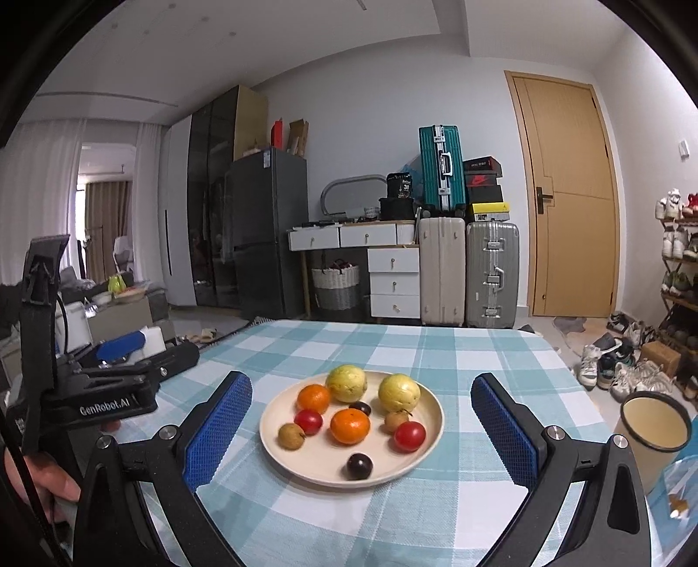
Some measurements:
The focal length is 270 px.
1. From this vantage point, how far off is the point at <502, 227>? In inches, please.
66.0in
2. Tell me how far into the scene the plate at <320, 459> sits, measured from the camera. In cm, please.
24.9cm
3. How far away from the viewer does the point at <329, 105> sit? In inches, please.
90.4in
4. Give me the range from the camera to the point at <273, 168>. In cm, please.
206.3cm
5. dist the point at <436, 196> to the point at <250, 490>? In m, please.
2.063m
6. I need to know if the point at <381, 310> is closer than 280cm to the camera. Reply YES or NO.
YES
